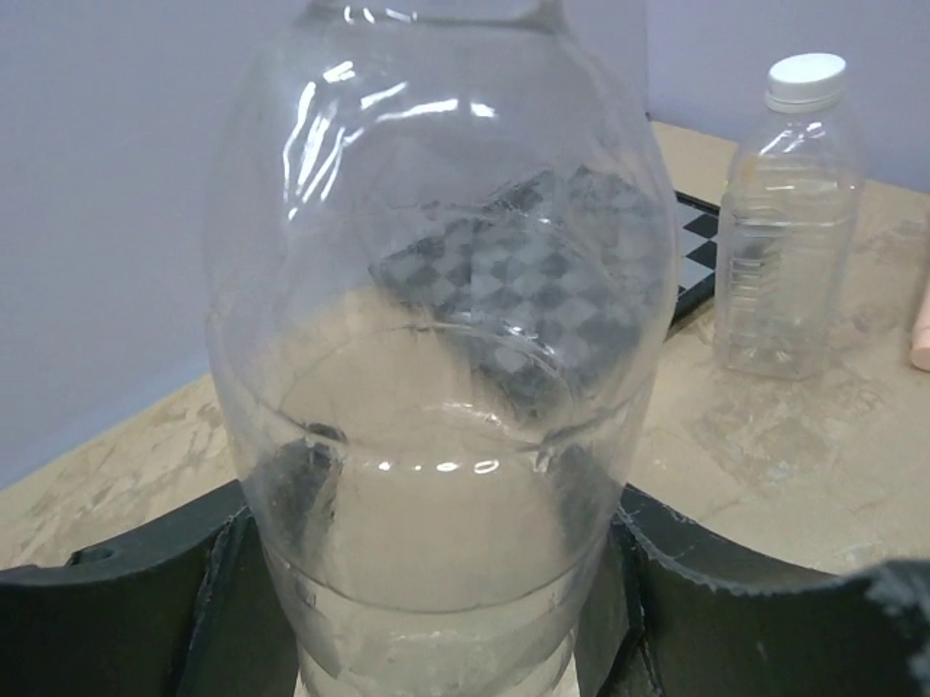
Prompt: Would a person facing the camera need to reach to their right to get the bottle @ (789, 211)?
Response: no

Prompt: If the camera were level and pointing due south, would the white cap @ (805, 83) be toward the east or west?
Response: west

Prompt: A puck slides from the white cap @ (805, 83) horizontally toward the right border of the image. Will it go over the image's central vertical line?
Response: no

